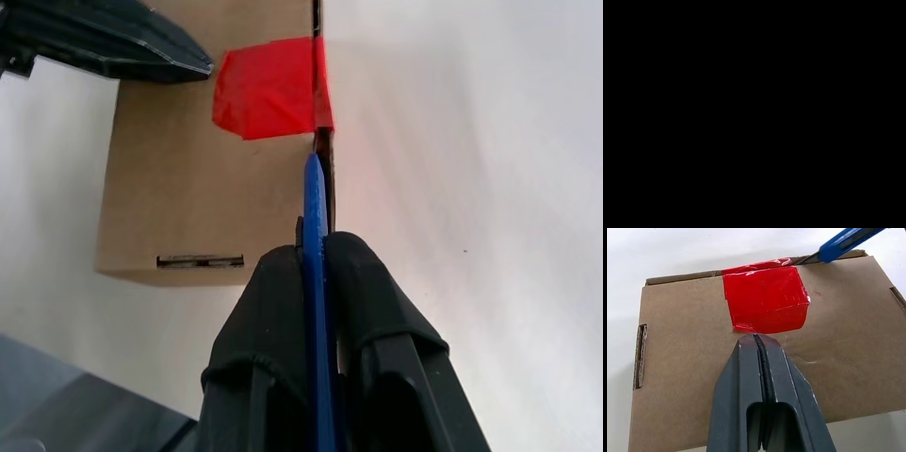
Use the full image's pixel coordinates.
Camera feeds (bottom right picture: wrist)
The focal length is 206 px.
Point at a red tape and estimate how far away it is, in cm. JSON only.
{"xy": [765, 299], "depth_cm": 11.7}
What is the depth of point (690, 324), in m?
0.112
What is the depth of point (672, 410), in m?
0.088
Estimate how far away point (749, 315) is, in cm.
11.2
